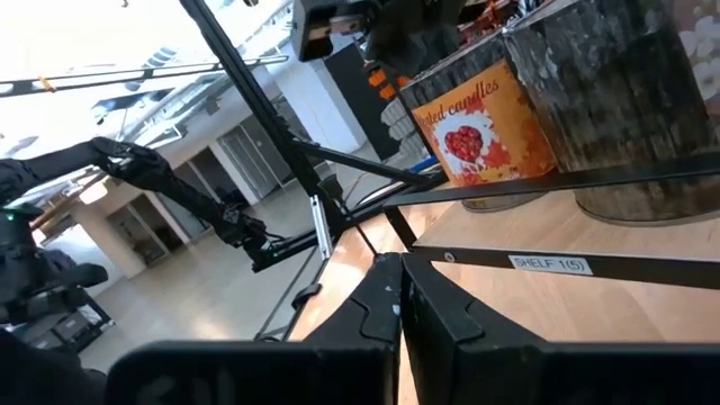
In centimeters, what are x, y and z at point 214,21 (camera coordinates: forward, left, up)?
(72.4, 29.8, 36.9)

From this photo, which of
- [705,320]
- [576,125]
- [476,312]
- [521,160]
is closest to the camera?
[476,312]

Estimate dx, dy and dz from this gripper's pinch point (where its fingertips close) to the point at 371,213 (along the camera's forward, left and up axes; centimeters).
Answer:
(71.3, -1.2, -0.1)

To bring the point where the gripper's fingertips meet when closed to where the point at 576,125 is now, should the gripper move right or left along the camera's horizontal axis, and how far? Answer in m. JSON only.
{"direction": "right", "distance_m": 0.069}

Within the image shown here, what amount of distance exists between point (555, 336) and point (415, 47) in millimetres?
257

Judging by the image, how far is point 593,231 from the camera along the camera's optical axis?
152 mm

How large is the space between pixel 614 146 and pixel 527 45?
4.8 cm

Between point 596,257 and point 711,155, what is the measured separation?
49 millimetres

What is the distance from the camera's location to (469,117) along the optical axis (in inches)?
7.26

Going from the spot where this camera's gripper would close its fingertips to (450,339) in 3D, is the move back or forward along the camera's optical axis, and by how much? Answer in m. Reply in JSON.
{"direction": "back", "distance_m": 0.049}

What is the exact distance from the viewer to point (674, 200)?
0.400 ft

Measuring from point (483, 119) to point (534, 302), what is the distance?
0.752 ft

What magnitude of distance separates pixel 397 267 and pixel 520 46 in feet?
0.321

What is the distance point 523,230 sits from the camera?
183 millimetres

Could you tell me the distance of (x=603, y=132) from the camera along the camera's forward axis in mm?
127

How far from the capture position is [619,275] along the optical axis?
5.38 inches

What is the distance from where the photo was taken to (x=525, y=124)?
0.592ft

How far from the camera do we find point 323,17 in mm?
245

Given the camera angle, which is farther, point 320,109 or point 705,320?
point 320,109

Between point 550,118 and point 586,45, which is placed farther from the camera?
point 550,118

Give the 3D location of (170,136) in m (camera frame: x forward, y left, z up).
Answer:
(4.957, 2.641, 0.940)

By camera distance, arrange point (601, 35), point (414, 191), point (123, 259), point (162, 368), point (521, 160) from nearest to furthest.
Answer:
point (162, 368), point (601, 35), point (521, 160), point (414, 191), point (123, 259)

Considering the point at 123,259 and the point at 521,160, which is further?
the point at 123,259

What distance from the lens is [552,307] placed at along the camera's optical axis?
0.321m

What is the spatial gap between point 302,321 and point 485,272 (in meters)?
0.301

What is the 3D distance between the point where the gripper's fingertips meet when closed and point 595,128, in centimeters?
8.8

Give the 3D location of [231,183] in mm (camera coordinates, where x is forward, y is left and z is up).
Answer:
(5168, 1870, 299)
